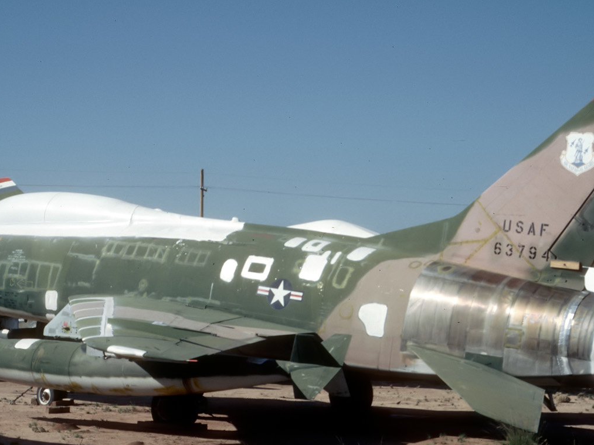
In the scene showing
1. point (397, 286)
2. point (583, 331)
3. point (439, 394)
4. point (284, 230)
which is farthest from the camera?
point (439, 394)

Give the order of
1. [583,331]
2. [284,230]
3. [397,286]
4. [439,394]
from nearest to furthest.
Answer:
[583,331] < [397,286] < [284,230] < [439,394]

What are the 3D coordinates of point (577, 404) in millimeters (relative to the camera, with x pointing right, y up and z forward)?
(7030, -4584, 19498)

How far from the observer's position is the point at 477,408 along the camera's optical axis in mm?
10464

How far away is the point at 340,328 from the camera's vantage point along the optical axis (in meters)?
13.3

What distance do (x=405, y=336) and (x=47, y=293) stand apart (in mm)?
8200

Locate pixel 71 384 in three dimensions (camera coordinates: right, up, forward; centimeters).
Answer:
(-399, -287, 1382)

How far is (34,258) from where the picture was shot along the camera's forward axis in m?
17.1

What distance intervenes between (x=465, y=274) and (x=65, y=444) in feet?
23.2

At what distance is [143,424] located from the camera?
15076 millimetres

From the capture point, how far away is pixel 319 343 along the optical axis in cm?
1229

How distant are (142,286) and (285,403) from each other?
5163 millimetres

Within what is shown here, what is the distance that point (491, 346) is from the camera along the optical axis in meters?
11.6

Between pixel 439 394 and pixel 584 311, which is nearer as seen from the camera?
pixel 584 311

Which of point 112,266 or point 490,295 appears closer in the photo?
point 490,295

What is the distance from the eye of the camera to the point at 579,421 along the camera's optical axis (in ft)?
53.7

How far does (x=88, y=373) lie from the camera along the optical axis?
13600mm

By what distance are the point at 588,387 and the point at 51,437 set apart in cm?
871

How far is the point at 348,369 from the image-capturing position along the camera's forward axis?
13454 millimetres

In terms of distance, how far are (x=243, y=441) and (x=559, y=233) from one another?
254 inches

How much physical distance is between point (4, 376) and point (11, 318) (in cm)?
930

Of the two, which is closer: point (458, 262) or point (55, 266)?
point (458, 262)

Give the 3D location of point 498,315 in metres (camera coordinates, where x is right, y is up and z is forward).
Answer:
(3.02, -1.40, 11.70)
